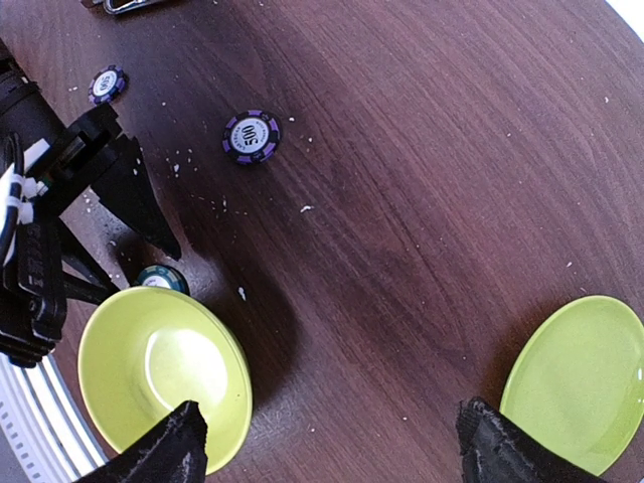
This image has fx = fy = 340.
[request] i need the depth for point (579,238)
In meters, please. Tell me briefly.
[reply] Point (579,238) sits 0.210 m from the camera.
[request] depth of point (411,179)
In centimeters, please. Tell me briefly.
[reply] Relative to the camera, point (411,179) sits at a depth of 22.1 cm.
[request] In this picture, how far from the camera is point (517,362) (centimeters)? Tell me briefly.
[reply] The depth of point (517,362) is 18.2 cm.
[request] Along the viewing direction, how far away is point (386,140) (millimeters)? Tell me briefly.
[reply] Looking through the camera, point (386,140) is about 226 mm away.
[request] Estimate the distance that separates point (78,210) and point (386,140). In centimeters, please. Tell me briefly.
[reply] As the crow flies, point (78,210) to point (386,140) is 24.9 cm.
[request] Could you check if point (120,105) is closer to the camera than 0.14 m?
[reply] nope
